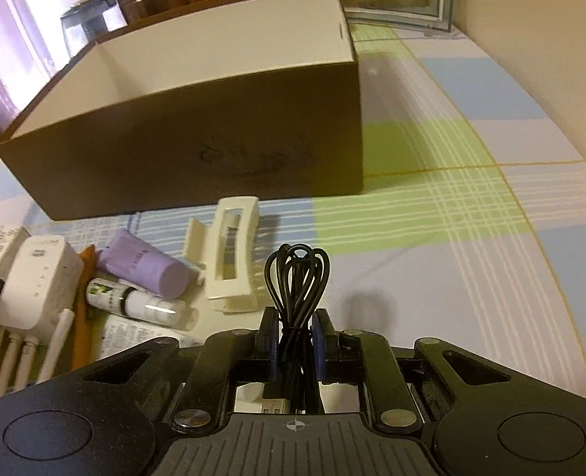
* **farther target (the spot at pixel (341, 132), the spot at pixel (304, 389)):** The spot at pixel (341, 132)
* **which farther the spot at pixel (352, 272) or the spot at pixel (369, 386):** The spot at pixel (352, 272)
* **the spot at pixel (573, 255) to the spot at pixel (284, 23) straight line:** 402 mm
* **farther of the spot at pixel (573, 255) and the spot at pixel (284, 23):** The spot at pixel (284, 23)
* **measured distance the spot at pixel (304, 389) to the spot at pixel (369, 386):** 57 mm
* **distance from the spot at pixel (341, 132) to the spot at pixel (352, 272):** 98 mm
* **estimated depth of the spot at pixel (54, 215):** 324 mm
